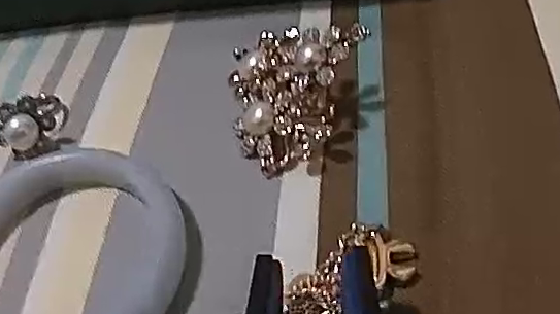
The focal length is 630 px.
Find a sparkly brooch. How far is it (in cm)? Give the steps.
Location: (283, 80)
Edges: (261, 167), (306, 29)
Apparent size = sqrt((306 - 261)**2 + (167 - 29)**2) = 145 px
Real size ~ 4.0 cm
Depth = focal length * real size / apparent size = 630 * 4.0 / 145 = 17.4 cm
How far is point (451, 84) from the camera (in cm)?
18.0
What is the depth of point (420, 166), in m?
0.160
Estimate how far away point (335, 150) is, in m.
0.169
